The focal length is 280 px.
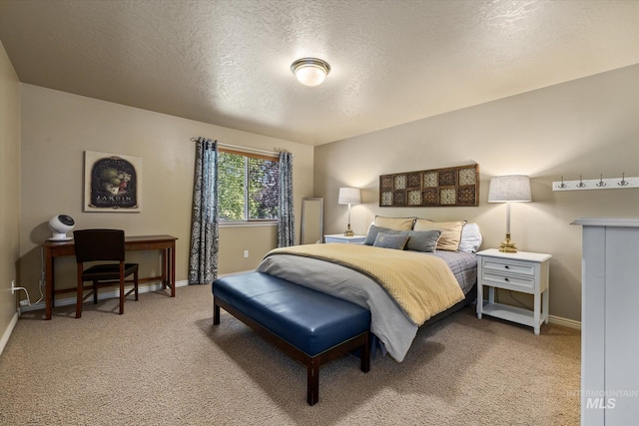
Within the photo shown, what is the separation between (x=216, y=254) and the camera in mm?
4359

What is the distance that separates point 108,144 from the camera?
3.53 m

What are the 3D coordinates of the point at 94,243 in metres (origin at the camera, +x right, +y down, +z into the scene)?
(-2.31, 0.32, 2.89)

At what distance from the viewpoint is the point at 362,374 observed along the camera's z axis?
1.95 meters

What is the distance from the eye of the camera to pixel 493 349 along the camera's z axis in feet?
7.60

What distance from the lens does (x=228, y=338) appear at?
2.45 m

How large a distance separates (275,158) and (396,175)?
219 cm

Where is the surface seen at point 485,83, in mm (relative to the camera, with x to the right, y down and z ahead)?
(1689, -1319, 2857)

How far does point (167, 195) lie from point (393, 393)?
3741mm

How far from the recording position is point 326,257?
2629 millimetres

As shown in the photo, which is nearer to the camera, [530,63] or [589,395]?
[589,395]

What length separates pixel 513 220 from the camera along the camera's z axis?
3.19 meters

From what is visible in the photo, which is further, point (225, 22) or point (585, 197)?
point (585, 197)

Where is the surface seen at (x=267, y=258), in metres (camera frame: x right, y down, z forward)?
(-0.58, 0.51, 3.09)

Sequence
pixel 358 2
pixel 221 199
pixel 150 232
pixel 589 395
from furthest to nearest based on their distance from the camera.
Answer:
pixel 221 199 > pixel 150 232 > pixel 358 2 > pixel 589 395

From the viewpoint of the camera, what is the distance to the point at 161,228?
13.0ft

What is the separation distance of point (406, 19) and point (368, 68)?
679 mm

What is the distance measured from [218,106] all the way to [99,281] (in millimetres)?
2507

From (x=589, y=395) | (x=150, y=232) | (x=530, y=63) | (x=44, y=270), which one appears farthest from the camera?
(x=150, y=232)

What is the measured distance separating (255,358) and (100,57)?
2879mm

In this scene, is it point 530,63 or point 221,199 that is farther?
point 221,199

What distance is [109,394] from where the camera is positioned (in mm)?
1717

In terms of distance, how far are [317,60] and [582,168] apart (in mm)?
2754
